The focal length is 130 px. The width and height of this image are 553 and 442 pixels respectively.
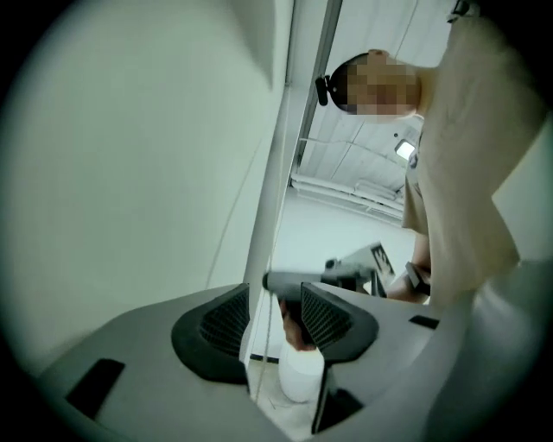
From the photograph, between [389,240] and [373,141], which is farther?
[389,240]

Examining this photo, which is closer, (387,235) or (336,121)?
(336,121)

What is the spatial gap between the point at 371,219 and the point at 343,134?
5.356ft

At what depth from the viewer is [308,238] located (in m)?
1.935

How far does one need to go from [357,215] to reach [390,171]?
93.7 centimetres

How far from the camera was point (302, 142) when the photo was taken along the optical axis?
1669 mm

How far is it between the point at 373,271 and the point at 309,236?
1.868 m

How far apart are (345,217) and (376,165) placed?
983 millimetres

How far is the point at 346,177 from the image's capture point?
2.032 m

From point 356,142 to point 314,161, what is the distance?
0.696 metres

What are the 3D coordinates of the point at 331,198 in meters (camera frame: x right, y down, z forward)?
(0.953, -0.393, 2.177)

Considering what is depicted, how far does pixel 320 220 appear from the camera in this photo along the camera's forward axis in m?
2.067

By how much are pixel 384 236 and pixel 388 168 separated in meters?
1.232

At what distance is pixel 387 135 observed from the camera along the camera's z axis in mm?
1164

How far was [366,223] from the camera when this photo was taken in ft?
6.995

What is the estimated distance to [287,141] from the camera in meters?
0.470

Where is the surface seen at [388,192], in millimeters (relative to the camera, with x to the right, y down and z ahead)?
(1976, -491, 1891)

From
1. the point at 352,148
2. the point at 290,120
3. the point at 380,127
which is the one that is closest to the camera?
the point at 290,120

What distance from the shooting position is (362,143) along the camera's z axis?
1.406 meters

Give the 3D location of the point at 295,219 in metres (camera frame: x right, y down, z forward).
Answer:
(0.299, -0.013, 2.033)

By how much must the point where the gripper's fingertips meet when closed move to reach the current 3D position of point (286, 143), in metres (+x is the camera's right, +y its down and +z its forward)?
(0.029, -0.351, 0.354)

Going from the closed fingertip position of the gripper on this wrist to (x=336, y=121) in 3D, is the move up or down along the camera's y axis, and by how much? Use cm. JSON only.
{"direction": "up", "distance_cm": 123.5}

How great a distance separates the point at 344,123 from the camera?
49.49 inches

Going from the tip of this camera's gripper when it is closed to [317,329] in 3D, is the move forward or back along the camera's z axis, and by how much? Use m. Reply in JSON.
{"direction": "back", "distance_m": 0.028}

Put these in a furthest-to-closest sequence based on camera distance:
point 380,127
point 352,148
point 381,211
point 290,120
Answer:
point 381,211
point 352,148
point 380,127
point 290,120

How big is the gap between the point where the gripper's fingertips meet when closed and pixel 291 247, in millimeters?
1792

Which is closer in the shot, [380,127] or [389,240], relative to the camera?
[380,127]
